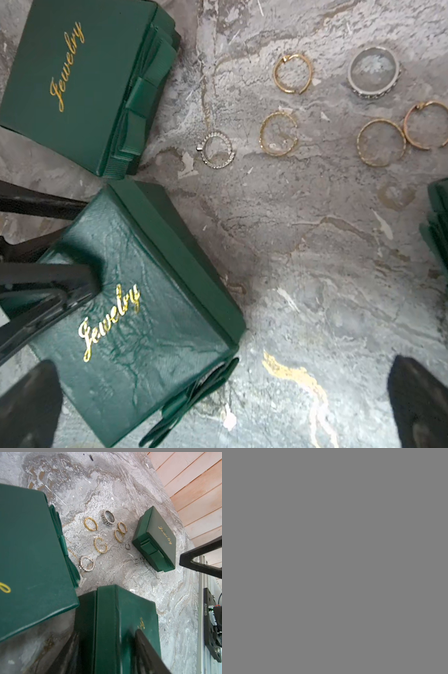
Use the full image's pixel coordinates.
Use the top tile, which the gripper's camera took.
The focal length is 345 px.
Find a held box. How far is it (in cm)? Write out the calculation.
Position in the image: (140, 321)
Opposite edges: (67, 228), (196, 403)
Size in pixels = sqrt((196 - 67)**2 + (403 - 228)**2) = 217 px
Physical size ~ 9.2 cm
Depth = focal length * physical size / size in pixels = 345 * 9.2 / 217 = 14.6 cm
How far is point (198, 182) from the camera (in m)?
0.19
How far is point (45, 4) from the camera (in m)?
0.20
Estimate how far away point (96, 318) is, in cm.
15.2
